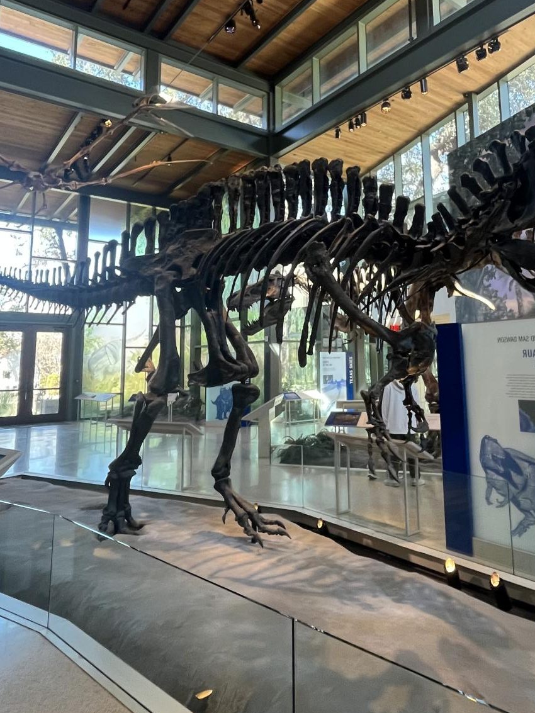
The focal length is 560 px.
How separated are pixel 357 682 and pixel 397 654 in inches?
62.3

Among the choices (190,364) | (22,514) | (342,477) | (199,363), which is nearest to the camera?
(22,514)

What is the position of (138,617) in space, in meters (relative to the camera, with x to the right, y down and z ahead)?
(-0.67, 1.36, 3.25)

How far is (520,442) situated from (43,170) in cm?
849

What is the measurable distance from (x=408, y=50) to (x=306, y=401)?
244 inches

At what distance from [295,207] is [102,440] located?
25.0 feet

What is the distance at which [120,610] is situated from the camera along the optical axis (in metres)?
3.31

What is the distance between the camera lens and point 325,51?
11428mm

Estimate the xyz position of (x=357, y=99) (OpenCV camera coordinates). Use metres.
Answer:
(1.69, -4.84, 10.02)

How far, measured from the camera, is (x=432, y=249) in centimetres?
393

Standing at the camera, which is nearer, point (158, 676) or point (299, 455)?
point (158, 676)

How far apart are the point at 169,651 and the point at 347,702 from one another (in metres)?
1.42

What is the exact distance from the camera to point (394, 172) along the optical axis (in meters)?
12.9

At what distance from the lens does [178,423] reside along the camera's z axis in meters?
7.81

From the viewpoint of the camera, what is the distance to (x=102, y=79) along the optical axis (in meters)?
10.1

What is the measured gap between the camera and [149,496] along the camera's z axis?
7093mm

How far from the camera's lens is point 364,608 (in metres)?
3.82

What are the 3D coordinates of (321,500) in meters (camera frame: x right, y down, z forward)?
(0.61, 1.51, 6.25)

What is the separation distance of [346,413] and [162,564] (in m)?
4.21

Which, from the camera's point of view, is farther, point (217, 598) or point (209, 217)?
point (209, 217)

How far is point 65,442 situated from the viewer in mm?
11245

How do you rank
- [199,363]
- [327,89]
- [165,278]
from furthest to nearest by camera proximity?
[199,363]
[327,89]
[165,278]

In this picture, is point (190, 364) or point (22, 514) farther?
point (190, 364)
